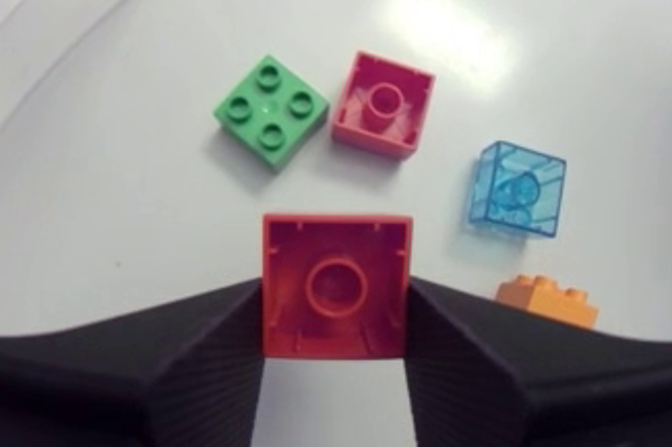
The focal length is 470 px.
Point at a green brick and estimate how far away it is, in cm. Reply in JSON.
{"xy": [271, 106], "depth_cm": 17.0}
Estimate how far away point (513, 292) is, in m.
0.167
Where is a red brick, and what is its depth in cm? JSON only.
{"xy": [338, 286], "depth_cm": 10.6}
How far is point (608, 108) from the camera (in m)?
0.202
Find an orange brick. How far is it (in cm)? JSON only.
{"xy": [546, 301], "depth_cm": 15.1}
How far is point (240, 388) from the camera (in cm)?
8.0
